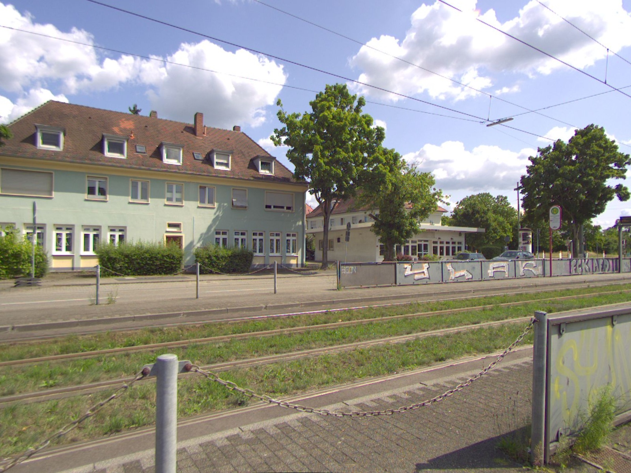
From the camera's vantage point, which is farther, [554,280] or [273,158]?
[273,158]

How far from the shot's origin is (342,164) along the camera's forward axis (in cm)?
2776

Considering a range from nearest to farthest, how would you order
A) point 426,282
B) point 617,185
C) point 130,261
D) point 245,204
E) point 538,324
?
point 538,324, point 426,282, point 130,261, point 245,204, point 617,185

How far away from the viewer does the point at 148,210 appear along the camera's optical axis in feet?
80.1

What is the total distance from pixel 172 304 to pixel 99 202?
17.3m

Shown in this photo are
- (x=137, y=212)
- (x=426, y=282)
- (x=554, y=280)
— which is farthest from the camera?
(x=137, y=212)

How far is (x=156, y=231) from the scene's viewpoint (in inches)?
970

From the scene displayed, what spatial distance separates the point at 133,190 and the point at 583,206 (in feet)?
136

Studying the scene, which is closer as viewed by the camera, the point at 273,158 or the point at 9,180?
the point at 9,180

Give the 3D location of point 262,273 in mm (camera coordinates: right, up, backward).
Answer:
(-3052, -2066, -22212)

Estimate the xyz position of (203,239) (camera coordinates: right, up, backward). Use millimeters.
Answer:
(-7674, -167, -26273)

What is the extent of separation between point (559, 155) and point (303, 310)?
4228 cm

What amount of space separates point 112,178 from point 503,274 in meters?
22.3

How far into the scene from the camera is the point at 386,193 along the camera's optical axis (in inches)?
1221

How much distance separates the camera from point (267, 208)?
94.6 feet

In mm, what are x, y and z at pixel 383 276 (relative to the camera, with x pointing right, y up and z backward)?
(2434, -1389, -14184)

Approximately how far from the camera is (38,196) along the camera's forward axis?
69.8 ft

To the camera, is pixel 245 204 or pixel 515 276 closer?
pixel 515 276

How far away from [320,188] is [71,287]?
620 inches

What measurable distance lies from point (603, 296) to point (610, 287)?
3379mm

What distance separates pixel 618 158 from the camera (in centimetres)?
3985

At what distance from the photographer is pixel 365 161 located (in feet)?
82.8

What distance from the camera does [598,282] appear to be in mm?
17134
